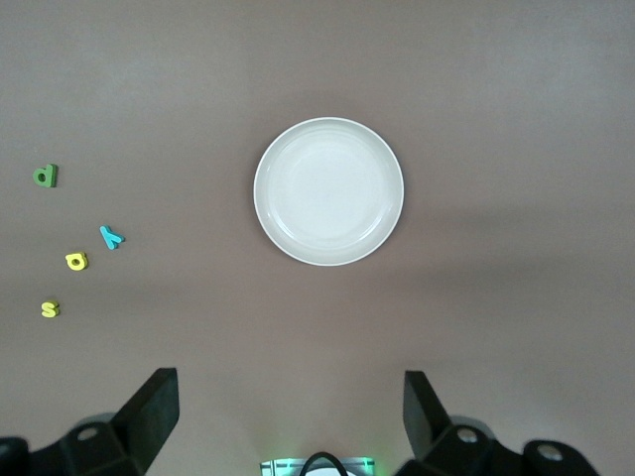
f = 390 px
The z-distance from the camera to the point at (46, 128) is 50.5 cm.
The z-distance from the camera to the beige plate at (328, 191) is 52.6 cm.
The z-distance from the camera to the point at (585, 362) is 60.9 cm.
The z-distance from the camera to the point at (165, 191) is 53.0 cm.
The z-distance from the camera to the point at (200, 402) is 62.7 cm.
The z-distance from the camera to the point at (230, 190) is 53.0 cm.
